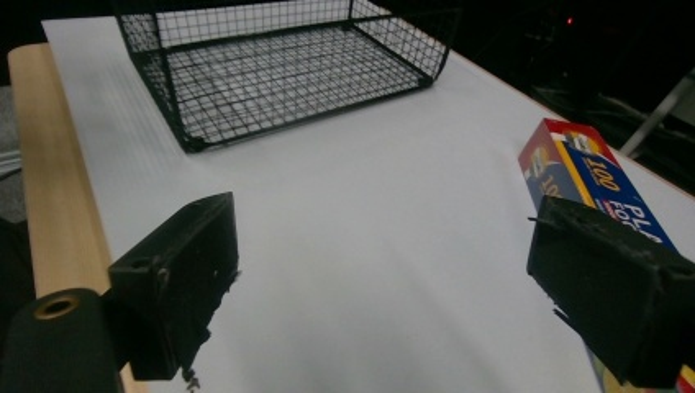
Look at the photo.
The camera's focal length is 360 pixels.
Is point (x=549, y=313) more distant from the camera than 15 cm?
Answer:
Yes
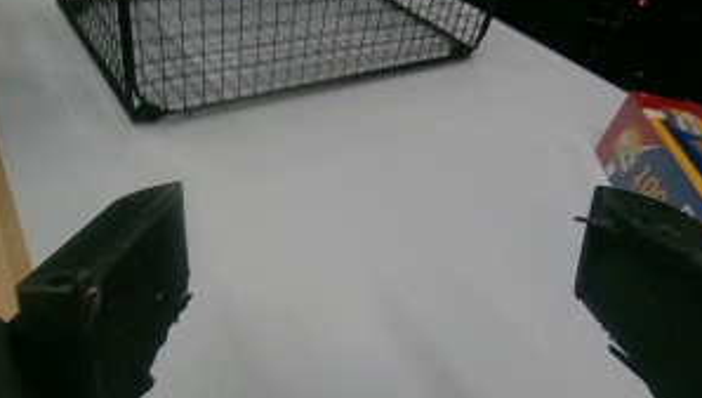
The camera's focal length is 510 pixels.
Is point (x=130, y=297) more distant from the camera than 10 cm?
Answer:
No
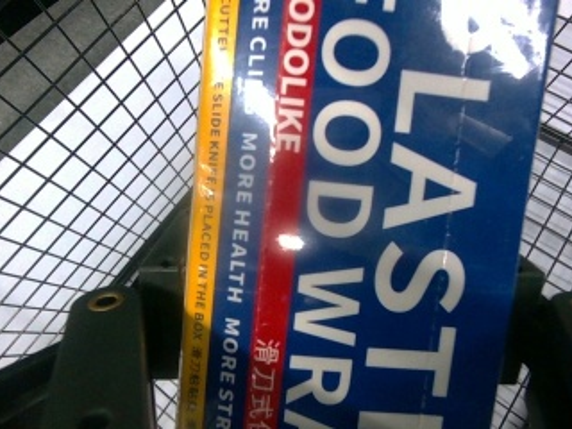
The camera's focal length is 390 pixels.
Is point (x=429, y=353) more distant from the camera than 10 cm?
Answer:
No
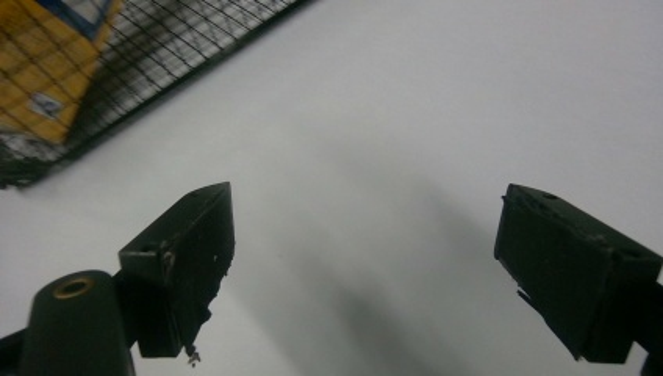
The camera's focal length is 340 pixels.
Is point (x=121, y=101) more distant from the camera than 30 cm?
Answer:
No
